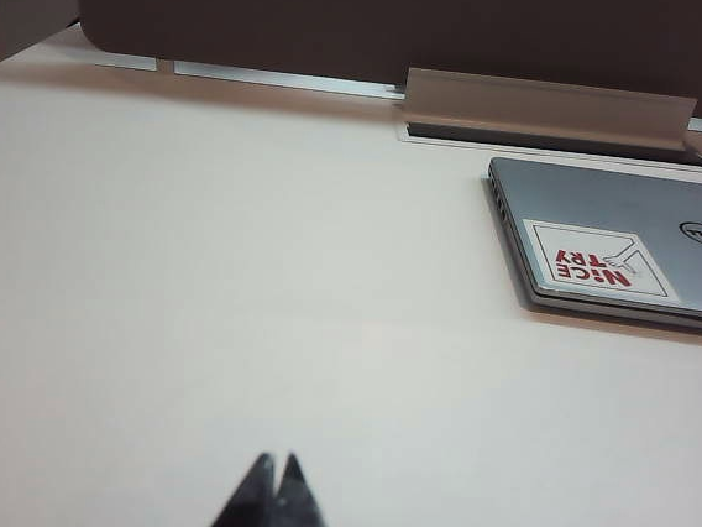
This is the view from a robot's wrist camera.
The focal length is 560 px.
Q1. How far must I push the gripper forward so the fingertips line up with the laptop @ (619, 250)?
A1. 12.4 in

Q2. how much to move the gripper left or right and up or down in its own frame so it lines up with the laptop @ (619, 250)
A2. right 8.9 in, down 5.1 in

